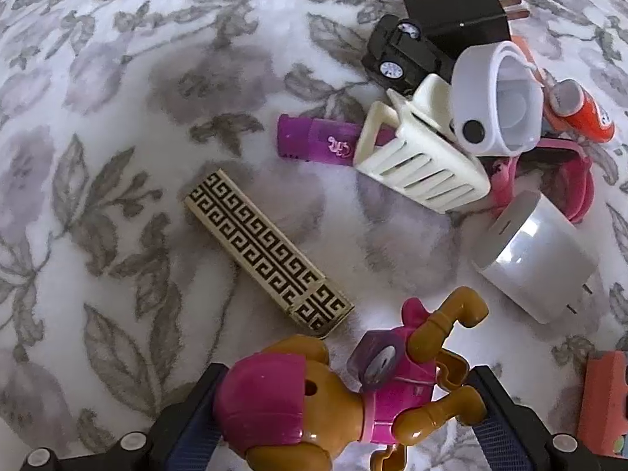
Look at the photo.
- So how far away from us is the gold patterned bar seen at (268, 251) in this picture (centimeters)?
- 13cm
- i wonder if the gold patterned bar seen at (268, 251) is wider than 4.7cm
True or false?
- False
